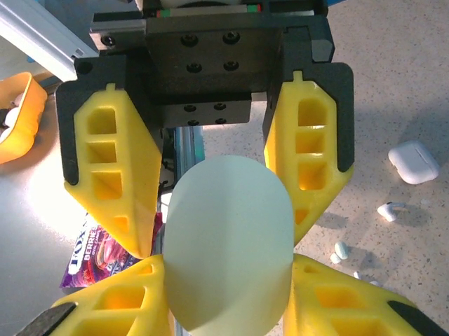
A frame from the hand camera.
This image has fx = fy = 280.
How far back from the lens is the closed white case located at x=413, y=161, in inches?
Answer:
13.8 in
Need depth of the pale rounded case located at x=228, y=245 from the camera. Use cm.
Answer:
8.3 cm
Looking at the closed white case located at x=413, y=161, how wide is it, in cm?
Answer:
4.5 cm
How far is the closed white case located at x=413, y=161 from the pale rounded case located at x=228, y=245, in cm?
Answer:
36.3 cm
